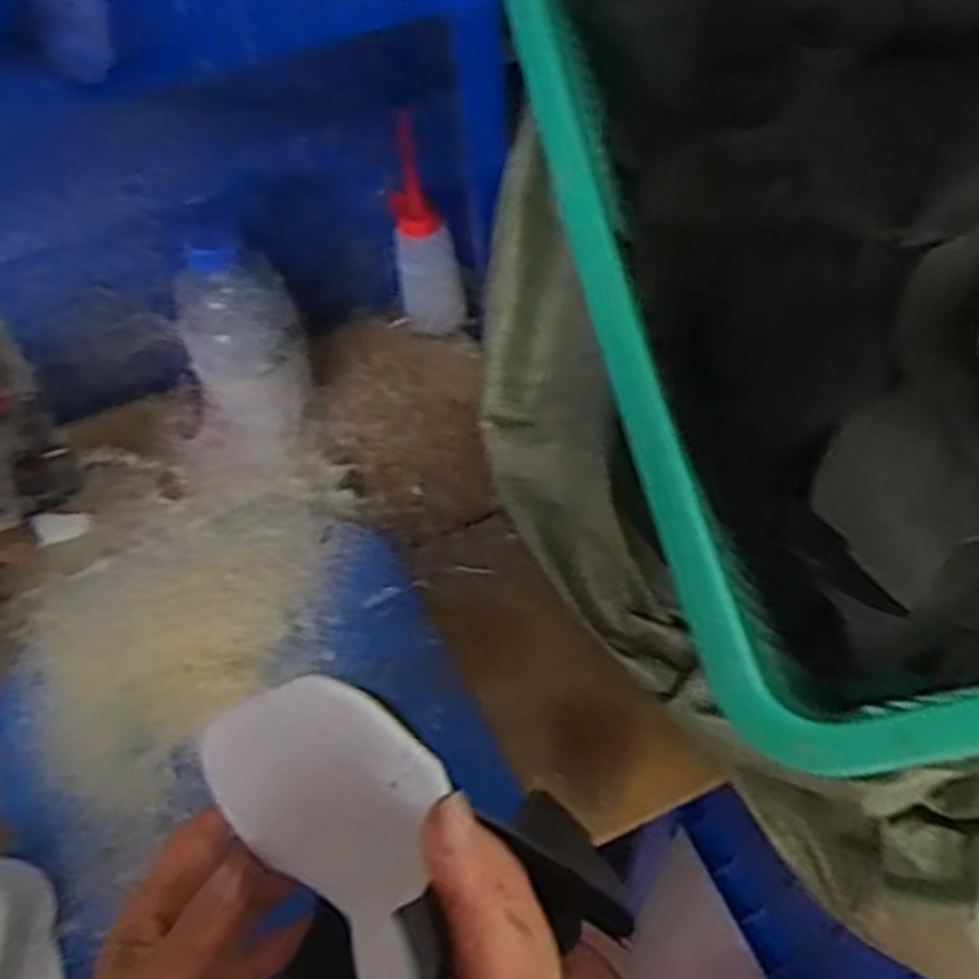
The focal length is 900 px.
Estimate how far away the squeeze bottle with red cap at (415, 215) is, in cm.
72.7
